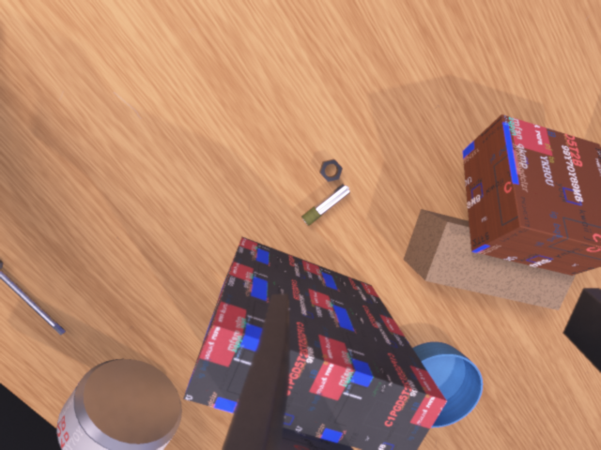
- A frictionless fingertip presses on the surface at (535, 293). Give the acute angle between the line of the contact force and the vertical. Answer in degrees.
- 0°.
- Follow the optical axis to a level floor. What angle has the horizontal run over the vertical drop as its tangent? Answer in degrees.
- 15°.
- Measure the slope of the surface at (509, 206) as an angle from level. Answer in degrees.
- 90°.
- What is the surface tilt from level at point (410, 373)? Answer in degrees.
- 90°.
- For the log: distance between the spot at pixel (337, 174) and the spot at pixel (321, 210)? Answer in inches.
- 1.2 inches.
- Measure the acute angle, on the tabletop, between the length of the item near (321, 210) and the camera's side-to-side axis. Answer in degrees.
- 38°.
